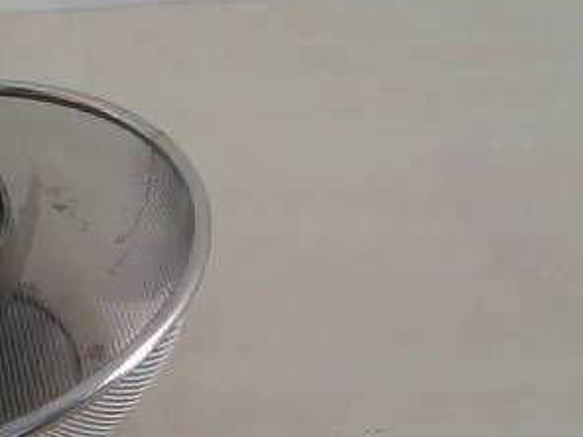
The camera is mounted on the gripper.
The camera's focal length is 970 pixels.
- How far is the point at (91, 353) to the point at (16, 77) in cm? Leave out the unit.
= 27.2
- What is the true 3D distance from the point at (209, 180) to the point at (548, 398) in cm? Leave out the unit.
= 19.8
- what depth is the point at (286, 83) at
(Unit: cm) Leave out the unit.
= 57.0
- Is the point at (209, 180) in front of the point at (556, 347), as seen from the camera? Yes or no?
= no
- How far back from the lens is the point at (16, 77) in cm? Leave out the unit.
= 58.1
- Can you tell how far the point at (91, 353) is from the camera in cm? Leave out the unit.
= 36.5
